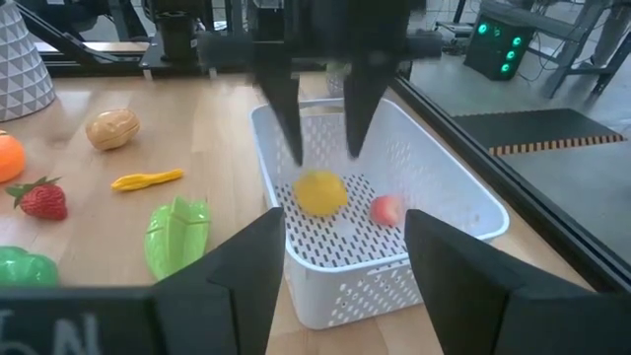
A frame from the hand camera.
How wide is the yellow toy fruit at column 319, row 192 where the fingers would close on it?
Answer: 5.1 cm
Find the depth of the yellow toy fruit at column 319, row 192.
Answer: 29.7 cm
